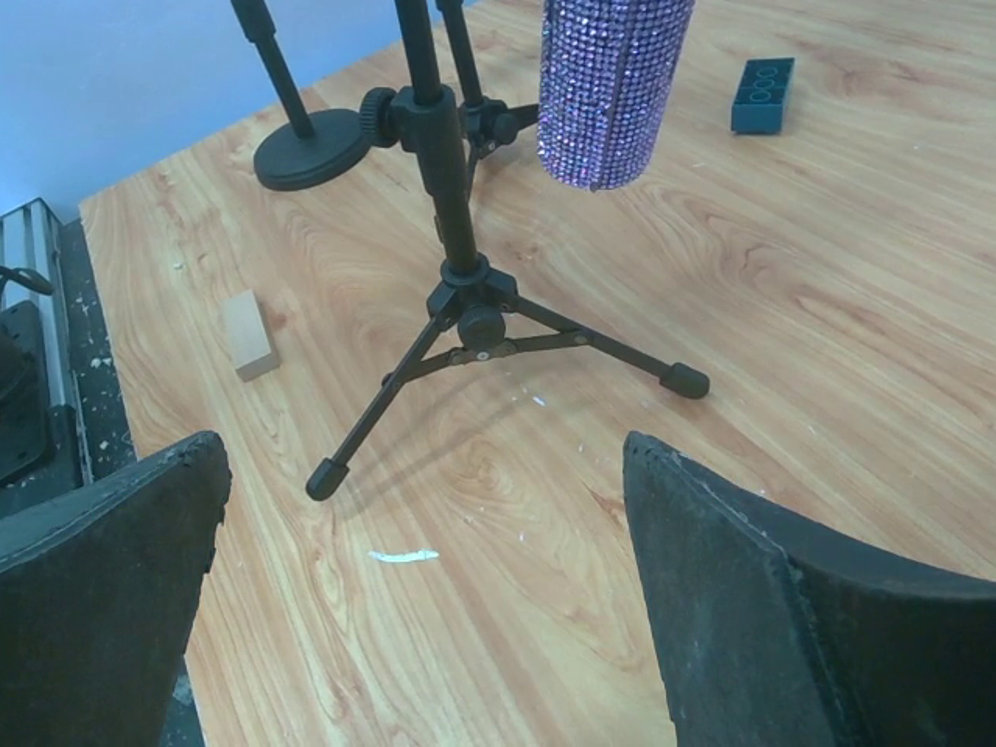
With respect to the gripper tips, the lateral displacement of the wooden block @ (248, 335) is 12.4 cm left.
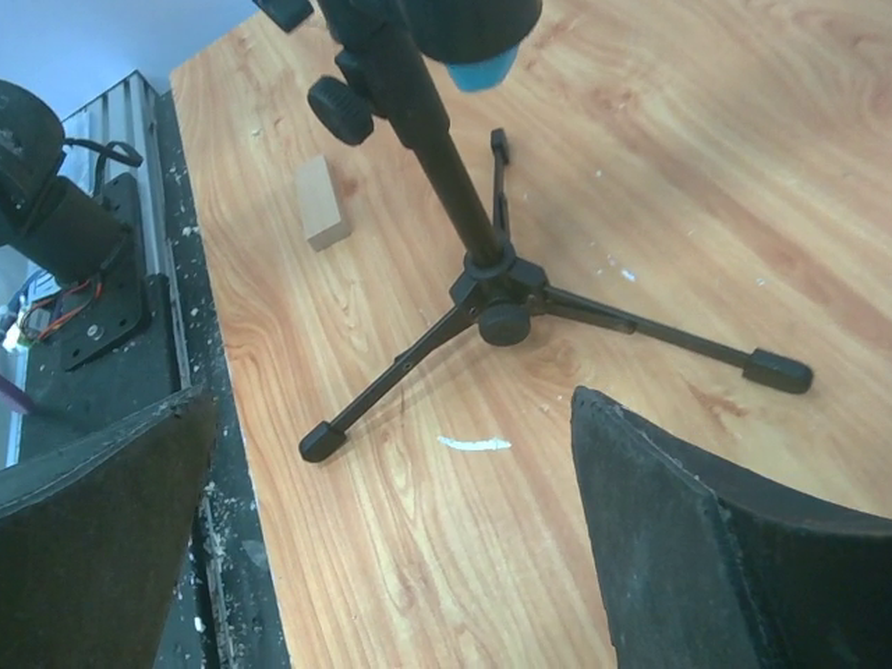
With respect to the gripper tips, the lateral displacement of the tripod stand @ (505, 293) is 4.6 cm right.
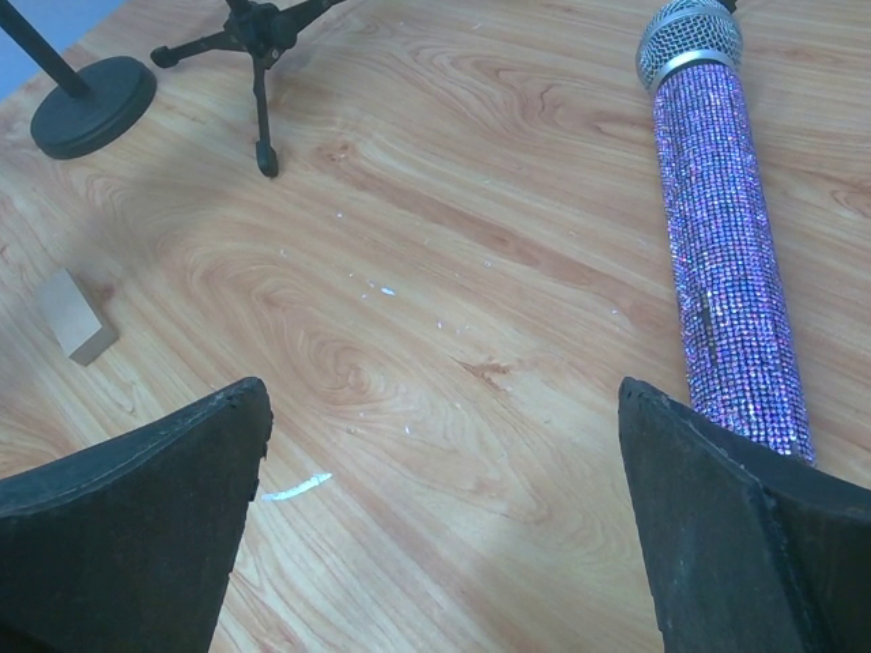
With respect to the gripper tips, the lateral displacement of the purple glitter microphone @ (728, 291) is 10.3 cm right.
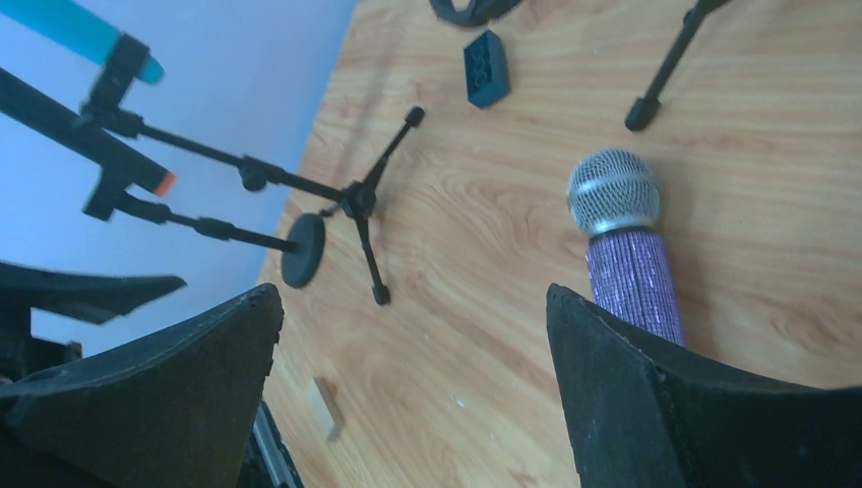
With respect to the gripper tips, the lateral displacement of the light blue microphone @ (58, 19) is 24.7 cm left.
